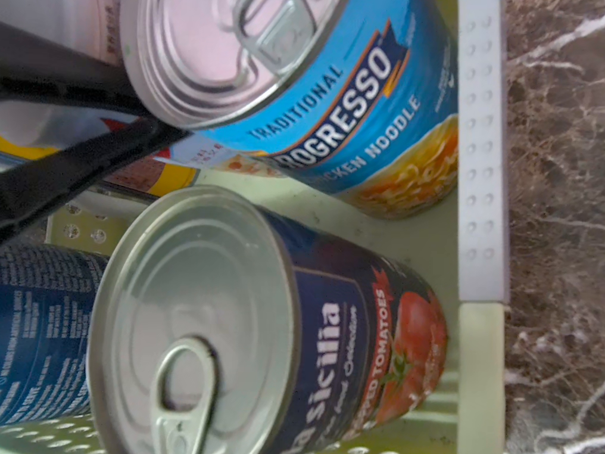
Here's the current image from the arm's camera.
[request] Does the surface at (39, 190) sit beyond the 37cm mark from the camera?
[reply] no
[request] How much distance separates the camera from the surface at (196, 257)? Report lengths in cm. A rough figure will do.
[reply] about 12cm
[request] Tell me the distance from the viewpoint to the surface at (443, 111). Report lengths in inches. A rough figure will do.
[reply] about 6in
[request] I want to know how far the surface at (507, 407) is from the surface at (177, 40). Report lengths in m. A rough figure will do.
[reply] about 0.17m
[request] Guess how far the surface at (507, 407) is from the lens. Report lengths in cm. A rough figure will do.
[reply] about 15cm
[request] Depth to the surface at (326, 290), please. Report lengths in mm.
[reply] about 104mm
